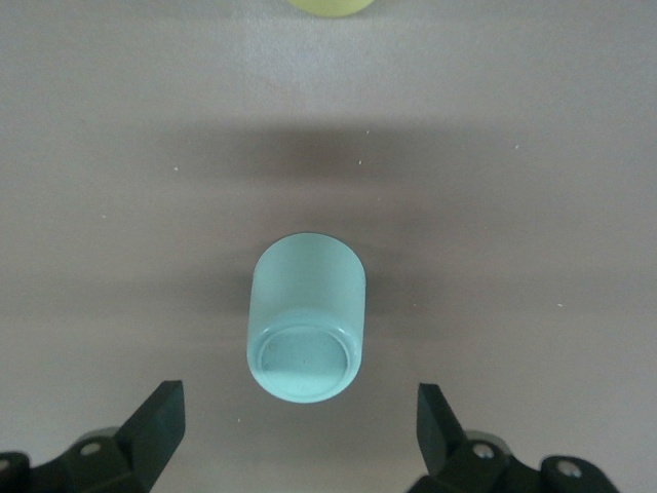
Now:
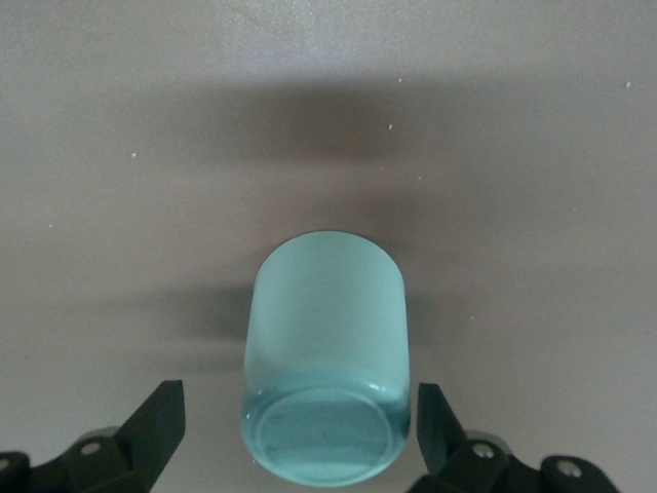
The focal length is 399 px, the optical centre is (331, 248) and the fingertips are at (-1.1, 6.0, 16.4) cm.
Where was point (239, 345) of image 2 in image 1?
[240, 318]
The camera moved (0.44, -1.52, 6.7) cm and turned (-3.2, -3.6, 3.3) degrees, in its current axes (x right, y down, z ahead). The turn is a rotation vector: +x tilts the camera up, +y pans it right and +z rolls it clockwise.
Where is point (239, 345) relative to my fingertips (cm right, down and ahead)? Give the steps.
In image 1: (240, 318)
Lens distortion: small
Corrected for the turn = (240, 318) rotated by (3.2, 3.6, -3.3) degrees = (270, 299)
Parallax in y = 299 − 345 = -46 px
Pixels from centre = 299 − 248 = 51 px
Depth = (focal length × move down − pixels from centre × move ahead) / parallax = (399 × (-1.52) − 51 × 6.7) / (-46) = (-606.48 − 341.7) / (-46) = -948.18 / (-46) = 20.6 cm
Right of the camera = (x − centre x) × depth / focal length = (239 − 331) × 20.6 / 399 = -4.7 cm
Down from the camera = (y − centre y) × depth / focal length = (345 − 248) × 20.6 / 399 = 5.0 cm
Offset = (right, down, depth) − fingertips = (-4.7, 5.0, 20.6) − (-1.1, 6.0, 16.4) = (-3.6, -1.0, 4.2) cm
Would the fingertips close on that exact spot? no
